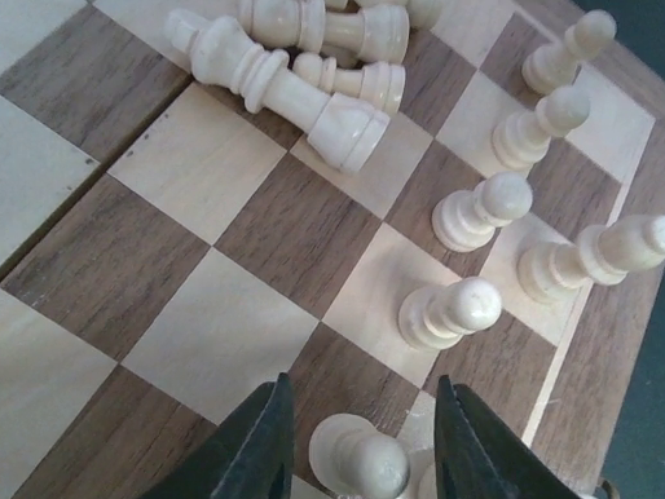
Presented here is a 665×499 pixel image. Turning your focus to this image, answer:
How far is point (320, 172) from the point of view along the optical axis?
12.8 centimetres

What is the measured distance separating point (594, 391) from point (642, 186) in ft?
0.231

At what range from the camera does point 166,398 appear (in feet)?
0.347

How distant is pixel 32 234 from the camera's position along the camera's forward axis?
107mm

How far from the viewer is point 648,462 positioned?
0.531 feet

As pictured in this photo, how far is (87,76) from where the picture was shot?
11.7 centimetres

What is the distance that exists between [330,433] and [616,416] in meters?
0.083

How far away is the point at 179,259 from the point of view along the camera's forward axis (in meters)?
0.113

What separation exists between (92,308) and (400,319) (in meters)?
0.067

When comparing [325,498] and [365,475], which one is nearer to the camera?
[365,475]

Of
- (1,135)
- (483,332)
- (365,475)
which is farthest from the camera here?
(483,332)

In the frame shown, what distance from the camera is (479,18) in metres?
0.156

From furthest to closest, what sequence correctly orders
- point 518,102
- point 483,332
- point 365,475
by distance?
point 518,102, point 483,332, point 365,475

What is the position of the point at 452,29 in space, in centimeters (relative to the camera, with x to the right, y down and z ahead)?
(3.7, -6.8, 15.2)

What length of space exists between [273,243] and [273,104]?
0.107ft

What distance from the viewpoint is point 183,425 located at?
105 mm

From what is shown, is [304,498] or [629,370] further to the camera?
[629,370]

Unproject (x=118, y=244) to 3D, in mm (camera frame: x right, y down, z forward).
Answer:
(-45, -1, 110)

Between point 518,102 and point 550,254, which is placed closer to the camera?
point 550,254

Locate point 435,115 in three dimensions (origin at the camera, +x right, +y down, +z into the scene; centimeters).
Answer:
(2.9, -3.8, 14.2)

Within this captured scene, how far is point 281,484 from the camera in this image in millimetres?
86

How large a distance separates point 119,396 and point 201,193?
0.151 feet
